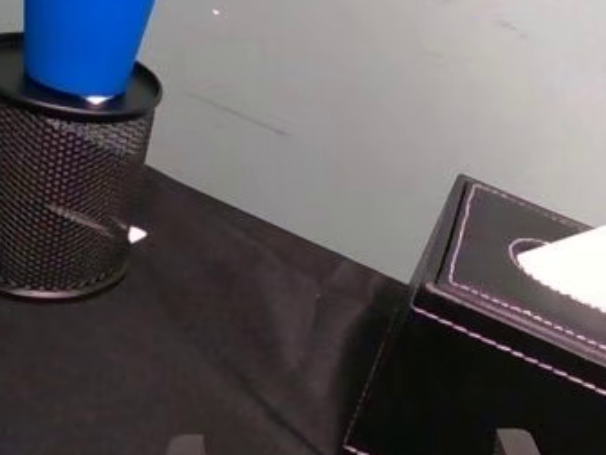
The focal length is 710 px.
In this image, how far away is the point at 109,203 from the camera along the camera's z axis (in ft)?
1.031

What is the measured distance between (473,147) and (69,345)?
45.2 cm

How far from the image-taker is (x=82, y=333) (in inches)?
12.26

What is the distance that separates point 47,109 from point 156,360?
0.115m

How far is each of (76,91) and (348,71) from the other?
16.07 inches

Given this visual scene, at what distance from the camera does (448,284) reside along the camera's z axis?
0.255m

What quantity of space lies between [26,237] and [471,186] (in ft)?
0.693

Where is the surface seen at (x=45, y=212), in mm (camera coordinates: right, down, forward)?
(-109, -7, 300)

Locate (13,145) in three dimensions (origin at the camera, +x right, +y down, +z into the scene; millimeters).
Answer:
(-117, -33, 285)

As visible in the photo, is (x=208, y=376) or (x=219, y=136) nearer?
(x=208, y=376)

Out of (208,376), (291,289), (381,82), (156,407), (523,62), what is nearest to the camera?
(156,407)

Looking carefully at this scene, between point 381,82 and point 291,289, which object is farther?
point 381,82

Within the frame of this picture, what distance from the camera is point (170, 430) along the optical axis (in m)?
0.278

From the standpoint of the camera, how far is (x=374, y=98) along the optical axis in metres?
0.668

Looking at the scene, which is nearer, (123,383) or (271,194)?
(123,383)

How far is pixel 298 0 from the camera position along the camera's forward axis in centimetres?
65.7

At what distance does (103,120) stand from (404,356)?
15.0 centimetres

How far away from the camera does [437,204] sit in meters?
0.688

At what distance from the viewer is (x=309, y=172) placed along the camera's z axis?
2.366ft

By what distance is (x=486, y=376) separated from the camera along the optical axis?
0.255 m

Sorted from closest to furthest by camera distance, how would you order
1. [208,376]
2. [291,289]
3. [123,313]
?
[208,376] → [123,313] → [291,289]

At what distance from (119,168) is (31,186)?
37 millimetres

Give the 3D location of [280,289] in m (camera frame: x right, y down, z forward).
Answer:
(-0.012, 0.034, 0.390)
